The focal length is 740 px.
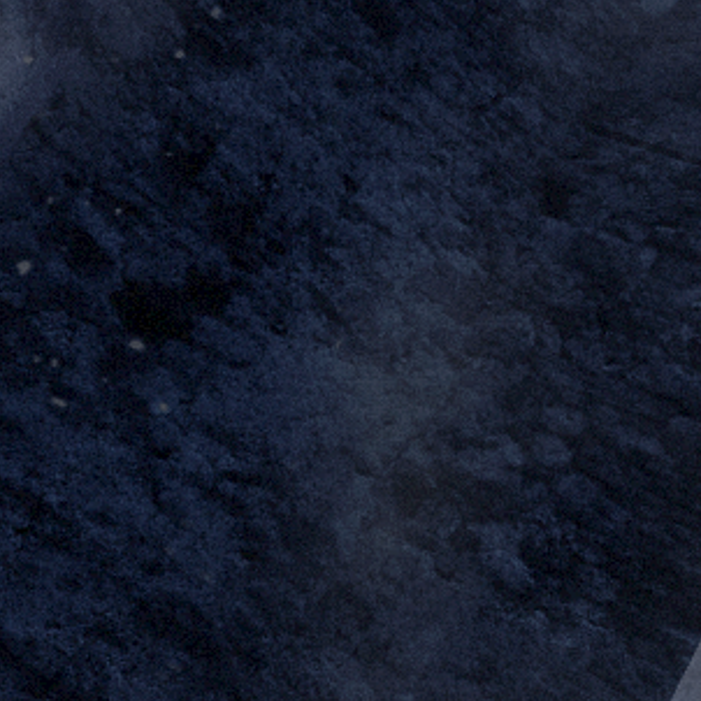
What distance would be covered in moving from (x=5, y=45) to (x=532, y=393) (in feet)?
7.64

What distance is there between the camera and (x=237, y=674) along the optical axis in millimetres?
3053

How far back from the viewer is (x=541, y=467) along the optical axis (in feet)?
9.85

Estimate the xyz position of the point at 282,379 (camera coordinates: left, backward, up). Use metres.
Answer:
(0.29, -3.22, -0.14)

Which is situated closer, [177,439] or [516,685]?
[516,685]

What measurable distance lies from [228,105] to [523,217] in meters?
1.41

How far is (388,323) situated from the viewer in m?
3.33

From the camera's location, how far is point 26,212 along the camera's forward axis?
306 centimetres

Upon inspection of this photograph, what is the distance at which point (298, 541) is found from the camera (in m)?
3.19

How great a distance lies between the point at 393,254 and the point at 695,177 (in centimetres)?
135

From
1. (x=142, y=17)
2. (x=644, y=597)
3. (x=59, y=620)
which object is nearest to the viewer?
(x=644, y=597)

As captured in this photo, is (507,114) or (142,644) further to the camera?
(507,114)

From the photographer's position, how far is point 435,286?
339 cm

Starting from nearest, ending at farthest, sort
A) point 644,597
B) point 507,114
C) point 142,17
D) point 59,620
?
1. point 644,597
2. point 59,620
3. point 142,17
4. point 507,114

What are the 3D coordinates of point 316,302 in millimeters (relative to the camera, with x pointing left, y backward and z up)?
(145, -3277, 198)

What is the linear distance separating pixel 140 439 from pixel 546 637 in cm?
180

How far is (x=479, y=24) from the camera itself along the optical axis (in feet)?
11.5

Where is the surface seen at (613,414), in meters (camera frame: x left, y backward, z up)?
(-1.07, -2.99, -0.27)

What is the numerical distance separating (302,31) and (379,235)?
937 millimetres

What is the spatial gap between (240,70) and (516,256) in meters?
1.46

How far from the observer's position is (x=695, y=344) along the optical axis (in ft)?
9.79

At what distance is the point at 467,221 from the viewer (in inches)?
135
